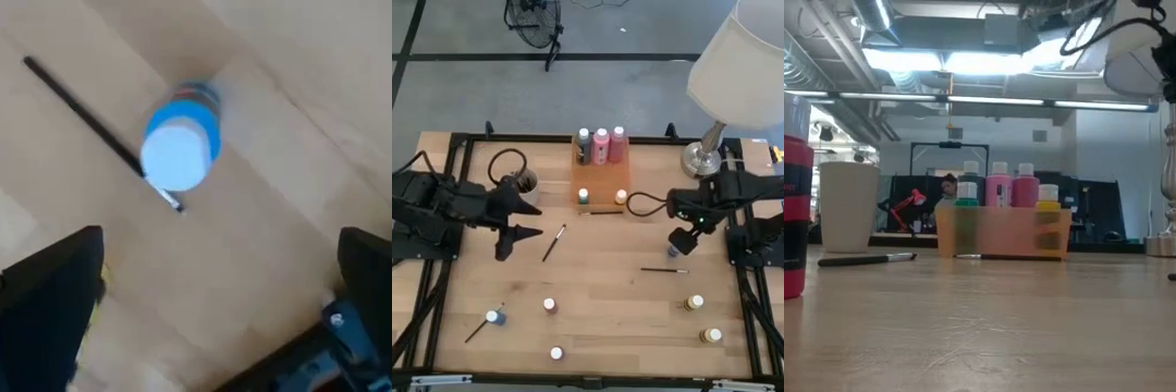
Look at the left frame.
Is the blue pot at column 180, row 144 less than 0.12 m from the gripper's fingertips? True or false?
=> true
